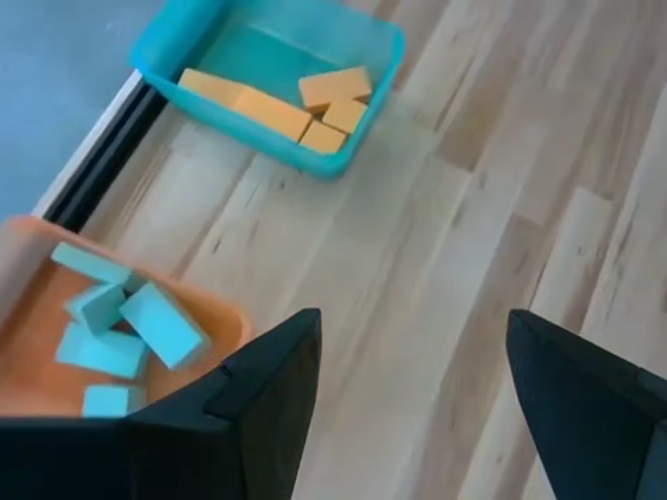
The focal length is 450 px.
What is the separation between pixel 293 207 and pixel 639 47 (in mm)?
372

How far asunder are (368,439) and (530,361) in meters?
0.274

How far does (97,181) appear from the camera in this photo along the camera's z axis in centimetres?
38.9

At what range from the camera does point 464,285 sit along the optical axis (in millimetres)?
362

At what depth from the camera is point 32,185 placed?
1.470 meters

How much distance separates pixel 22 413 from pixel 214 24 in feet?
1.144

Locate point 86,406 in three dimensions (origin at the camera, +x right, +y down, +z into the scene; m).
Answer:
(-0.168, 0.108, 0.325)

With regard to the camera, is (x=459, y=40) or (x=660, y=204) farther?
(x=459, y=40)

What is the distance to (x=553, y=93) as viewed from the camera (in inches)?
15.86

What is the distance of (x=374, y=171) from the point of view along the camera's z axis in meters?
0.393

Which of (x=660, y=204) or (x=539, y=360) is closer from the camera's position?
(x=539, y=360)

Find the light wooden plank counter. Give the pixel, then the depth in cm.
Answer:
(600,209), 37.1 cm

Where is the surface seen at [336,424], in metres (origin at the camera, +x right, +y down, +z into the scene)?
(0.003, 0.132, 0.341)

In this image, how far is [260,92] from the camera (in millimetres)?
384

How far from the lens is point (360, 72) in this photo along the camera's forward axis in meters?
0.402

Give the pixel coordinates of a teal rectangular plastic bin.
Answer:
(352,132)

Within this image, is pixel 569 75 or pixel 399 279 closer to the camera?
pixel 399 279

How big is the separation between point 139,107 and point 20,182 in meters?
1.336

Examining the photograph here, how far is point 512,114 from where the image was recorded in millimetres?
400
